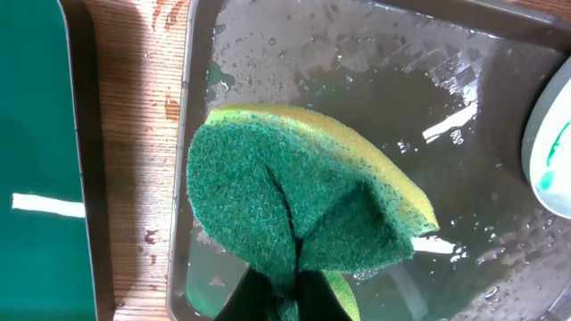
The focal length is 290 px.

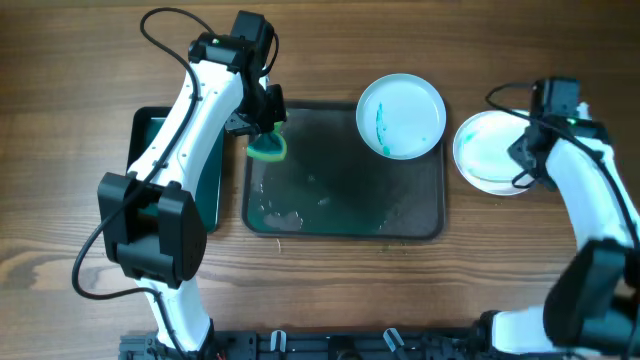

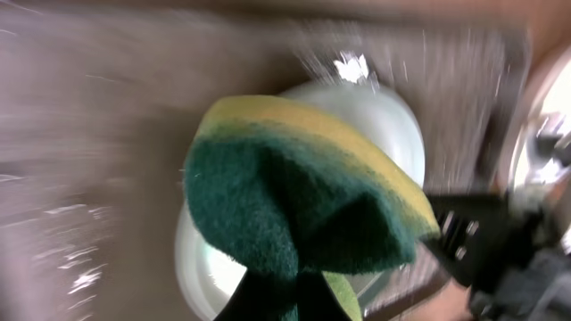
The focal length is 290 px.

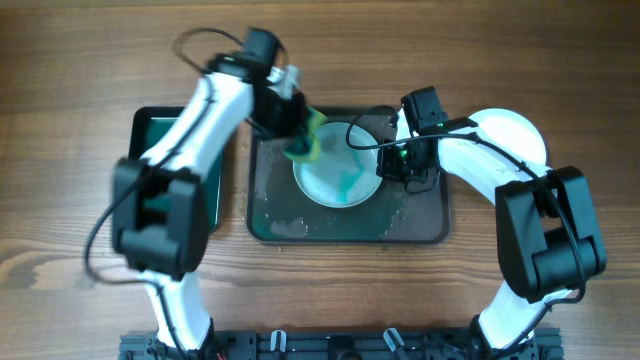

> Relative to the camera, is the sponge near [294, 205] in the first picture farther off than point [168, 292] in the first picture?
no
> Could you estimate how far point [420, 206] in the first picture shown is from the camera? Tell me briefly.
76 mm, roughly.
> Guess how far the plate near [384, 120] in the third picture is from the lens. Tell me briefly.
About 201 mm from the camera.
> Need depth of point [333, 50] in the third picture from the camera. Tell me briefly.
Roughly 162 mm from the viewpoint.
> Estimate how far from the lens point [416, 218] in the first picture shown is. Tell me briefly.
Roughly 74 mm from the viewpoint.
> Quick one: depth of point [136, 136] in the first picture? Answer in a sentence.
Its depth is about 192 mm.
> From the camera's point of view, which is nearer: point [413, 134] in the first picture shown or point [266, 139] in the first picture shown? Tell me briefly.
Going with point [266, 139] in the first picture shown.
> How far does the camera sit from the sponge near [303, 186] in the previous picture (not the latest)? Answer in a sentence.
That's 80 mm.
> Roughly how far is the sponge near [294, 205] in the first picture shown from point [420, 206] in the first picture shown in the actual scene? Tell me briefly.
33 mm
